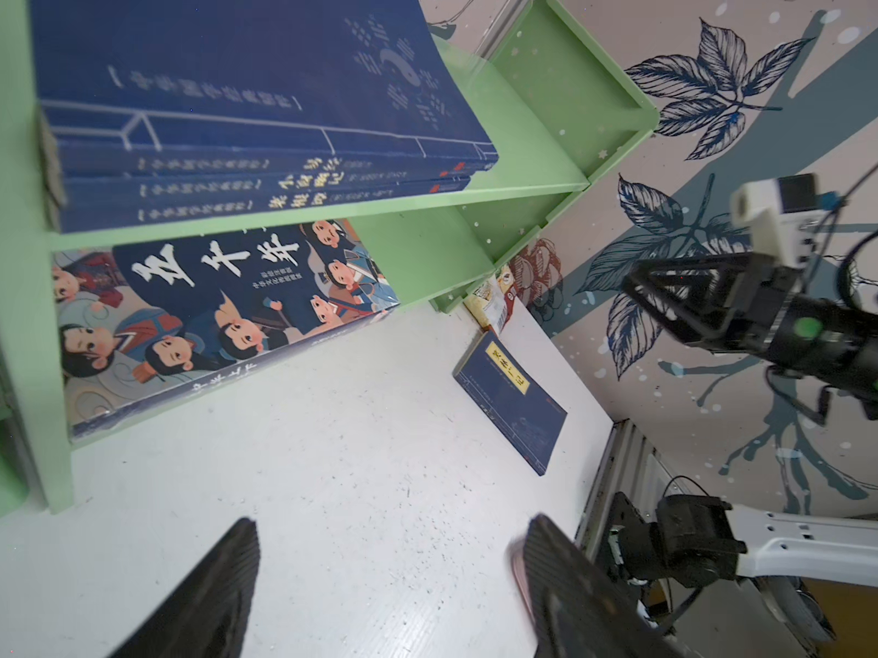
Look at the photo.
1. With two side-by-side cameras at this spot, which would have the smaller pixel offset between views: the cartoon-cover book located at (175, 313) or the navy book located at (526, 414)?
the navy book
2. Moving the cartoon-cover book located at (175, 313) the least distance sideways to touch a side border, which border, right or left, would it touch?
left
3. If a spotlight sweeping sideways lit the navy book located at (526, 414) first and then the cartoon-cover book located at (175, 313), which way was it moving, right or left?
left
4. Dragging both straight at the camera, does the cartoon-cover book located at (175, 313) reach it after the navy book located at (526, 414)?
no
